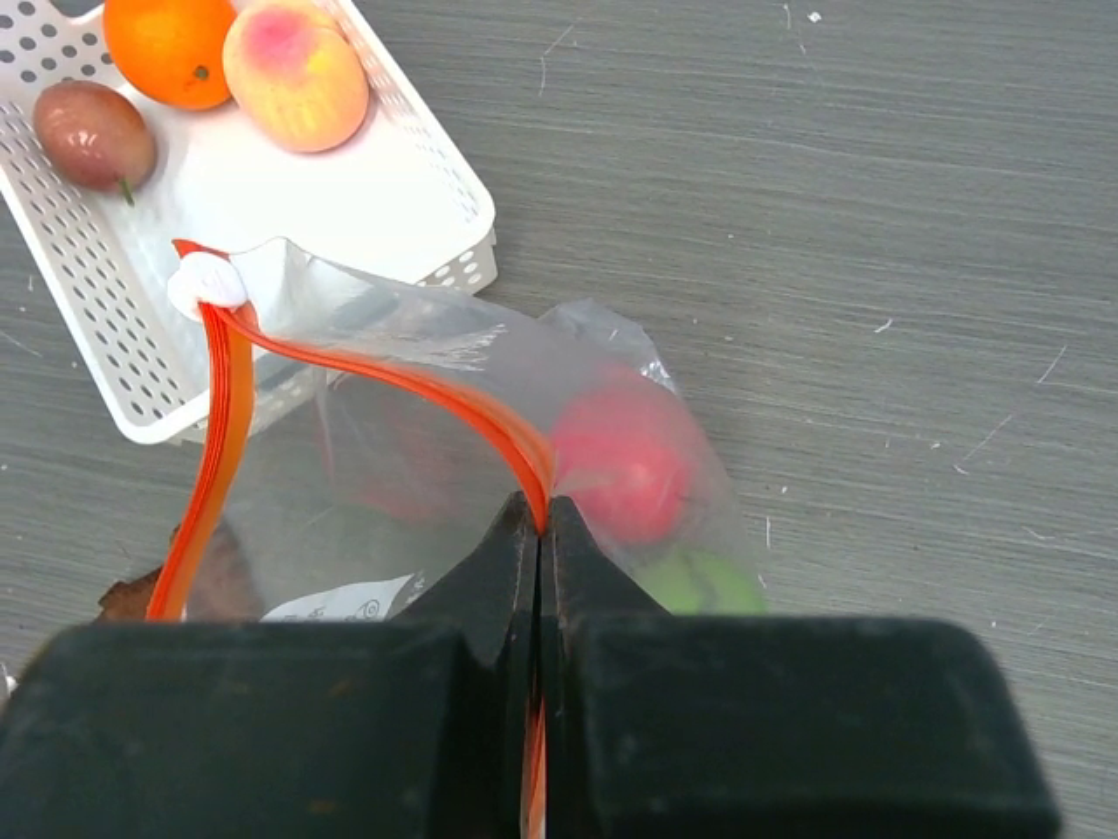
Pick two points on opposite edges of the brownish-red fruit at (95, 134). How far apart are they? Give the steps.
Physical size ≈ 6.0 cm
Opposite edges: (72, 182), (116, 93)
Size in the image = √((116 - 72)² + (182 - 93)²) = 99 px
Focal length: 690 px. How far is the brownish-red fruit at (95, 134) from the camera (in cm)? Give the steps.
Distance = focal length · physical size / size in the image = 690 · 6.0 / 99 = 41.8 cm
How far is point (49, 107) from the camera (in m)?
0.394
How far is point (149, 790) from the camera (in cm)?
3.0
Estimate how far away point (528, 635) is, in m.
0.084
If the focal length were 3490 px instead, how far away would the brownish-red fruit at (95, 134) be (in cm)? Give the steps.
Distance = focal length · physical size / size in the image = 3490 · 6.0 / 99 = 211.5 cm
